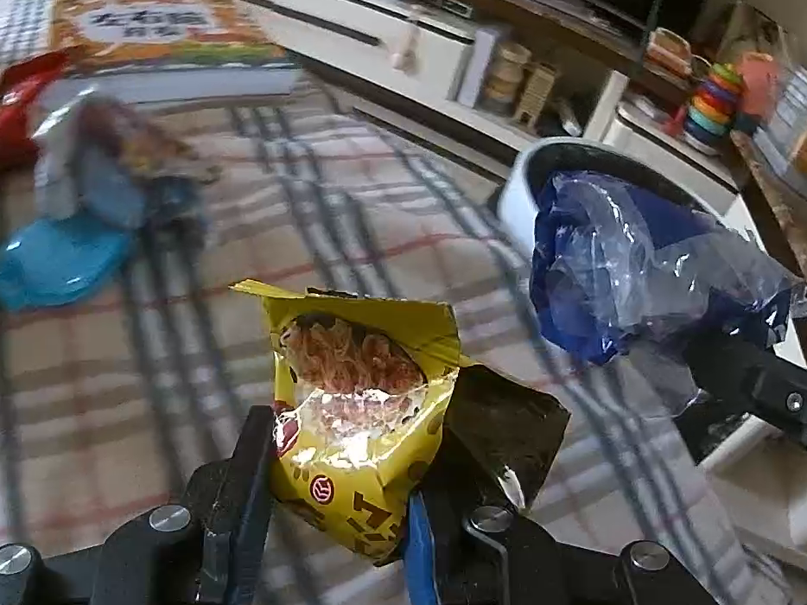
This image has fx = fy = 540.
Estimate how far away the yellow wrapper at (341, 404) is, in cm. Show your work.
Actual size ≈ 4.4 cm
Endpoints: (326, 531), (355, 297)
Size in pixels = √((355 − 326)² + (531 − 297)²) = 236 px
Distance = focal length × actual size ÷ size in pixels = 540 × 4.4 ÷ 236 = 10.1 cm
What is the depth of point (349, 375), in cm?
9.5
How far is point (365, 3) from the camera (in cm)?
129.9
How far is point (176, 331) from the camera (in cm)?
19.1
